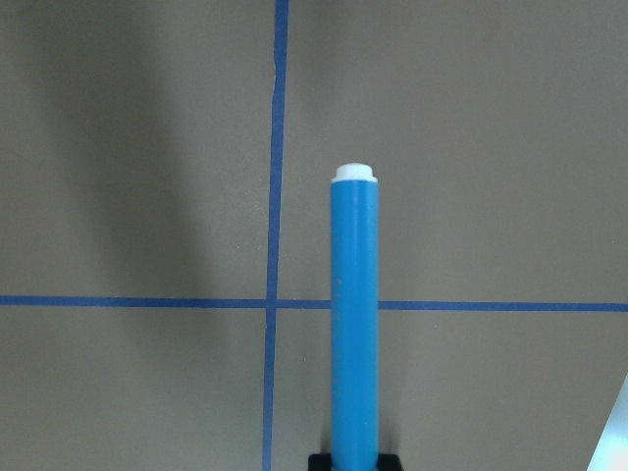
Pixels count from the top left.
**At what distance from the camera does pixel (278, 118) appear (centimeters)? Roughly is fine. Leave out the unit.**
37

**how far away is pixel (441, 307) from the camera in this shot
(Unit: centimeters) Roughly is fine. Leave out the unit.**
45

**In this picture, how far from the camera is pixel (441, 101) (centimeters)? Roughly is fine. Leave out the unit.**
37

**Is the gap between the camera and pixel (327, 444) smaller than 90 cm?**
Yes

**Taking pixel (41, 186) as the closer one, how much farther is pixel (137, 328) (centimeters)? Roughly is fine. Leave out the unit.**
6

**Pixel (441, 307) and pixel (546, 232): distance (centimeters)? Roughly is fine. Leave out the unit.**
12

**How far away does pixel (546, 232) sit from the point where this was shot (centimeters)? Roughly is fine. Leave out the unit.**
43

